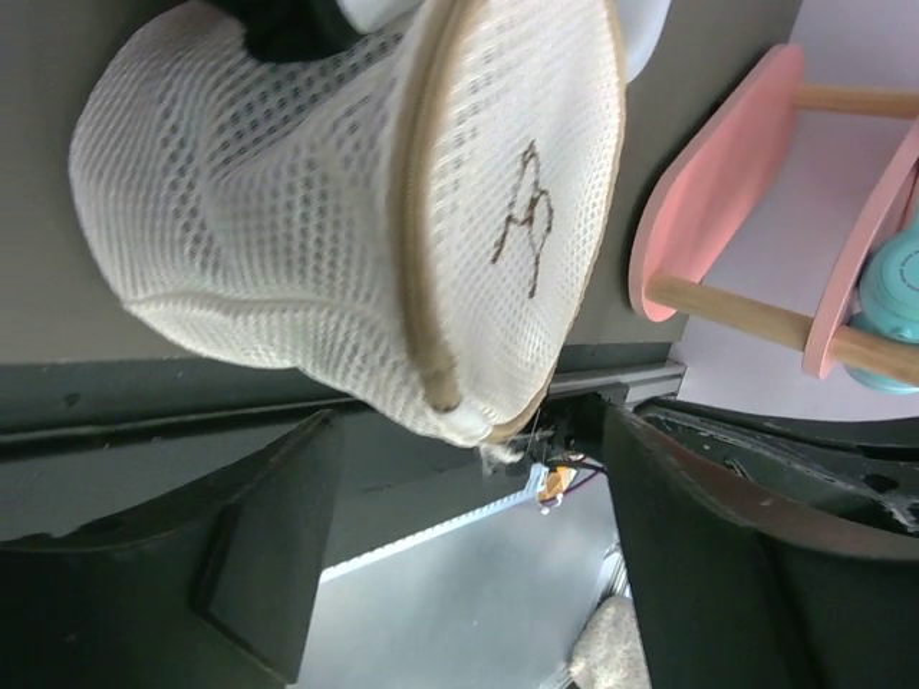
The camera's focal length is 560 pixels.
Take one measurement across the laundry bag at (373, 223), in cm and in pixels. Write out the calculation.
Actual span ≈ 20.2 cm
Endpoints: (81, 223), (603, 223)
Span in pixels = 603 - 81 = 522 px
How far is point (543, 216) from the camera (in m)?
0.184
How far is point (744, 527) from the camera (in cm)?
7.0
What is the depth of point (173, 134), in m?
0.167
